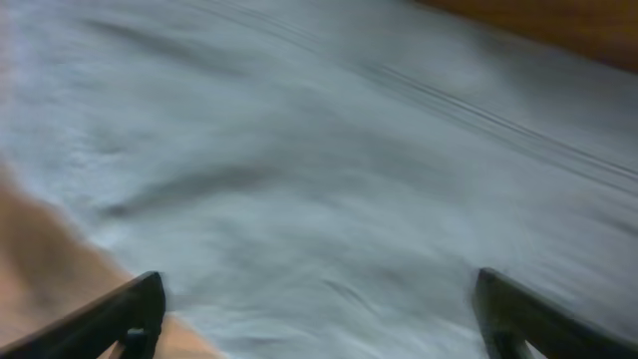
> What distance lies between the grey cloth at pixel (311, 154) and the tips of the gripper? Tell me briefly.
The straight-line distance between the gripper tips and the grey cloth at pixel (311, 154) is 0.137m.
